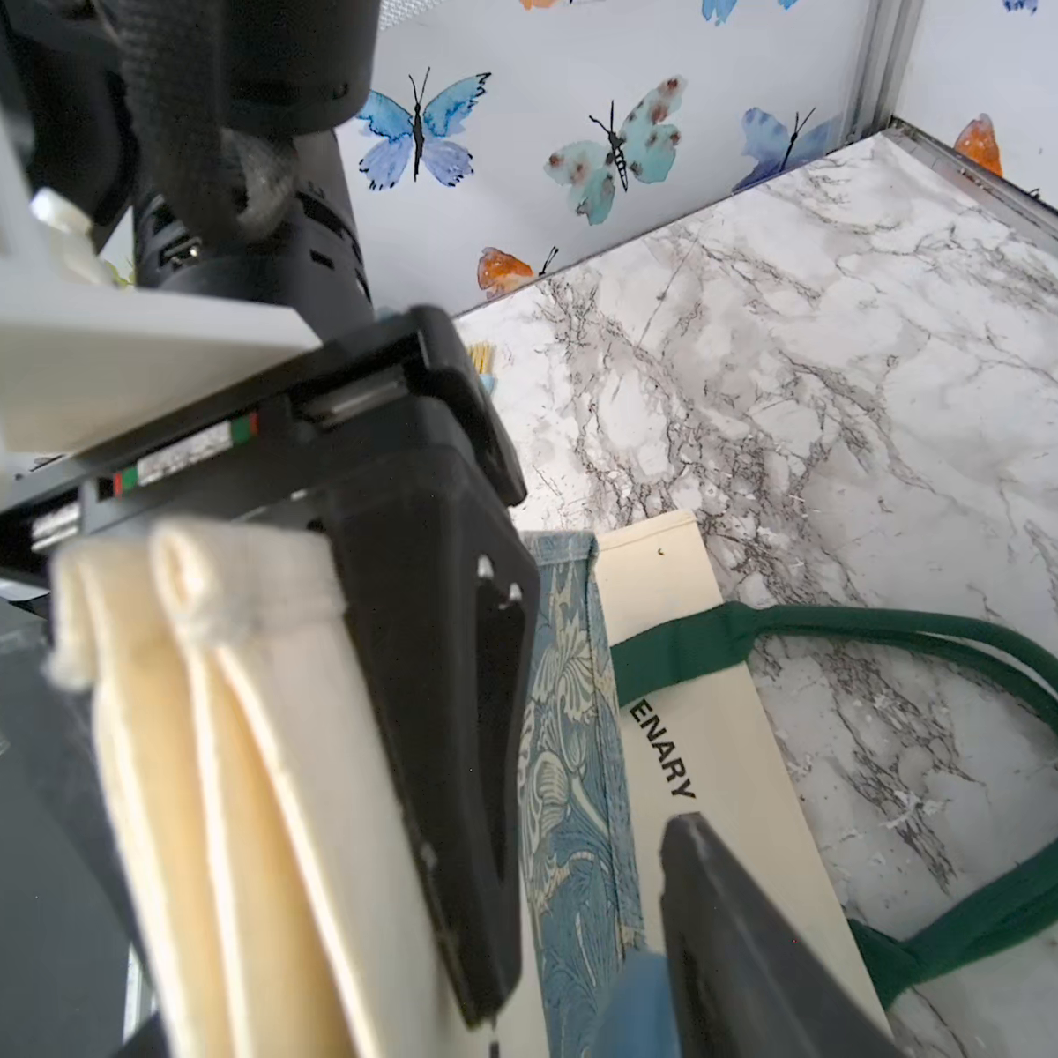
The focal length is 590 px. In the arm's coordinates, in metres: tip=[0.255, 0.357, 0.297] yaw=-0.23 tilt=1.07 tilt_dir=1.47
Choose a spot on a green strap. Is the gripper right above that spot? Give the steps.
Green strap: at (699, 644)
Spot straight below the gripper: (608, 928)
Offset right in the image ≈ 0.072 m
Offset up in the image ≈ 0.143 m
Image right, in the arm's axes = (cos(yaw), sin(yaw)) = (cos(-0.23), sin(-0.23)) = (0.974, -0.228)
Image up, in the arm's axes = (-sin(yaw), cos(yaw)) = (0.228, 0.974)
Move = offset right · image right + offset up · image up = 0.072 · (0.974, -0.228) + 0.143 · (0.228, 0.974) = (0.103, 0.123) m
Target = tip + move = (0.255, 0.357) + (0.103, 0.123) = (0.358, 0.480) m
Distance to move = √(0.103² + 0.123²) = 0.160 m
Lined up (within 0.02 m)? 0.160 ≥ 0.02, so no
